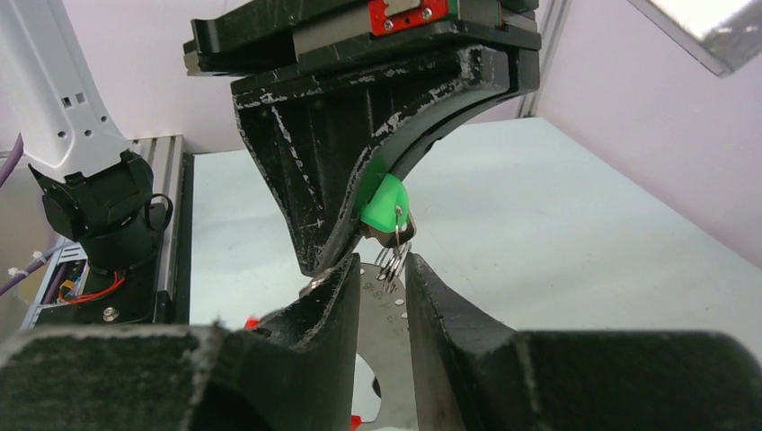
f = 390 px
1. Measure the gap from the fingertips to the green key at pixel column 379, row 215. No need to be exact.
About 2 centimetres
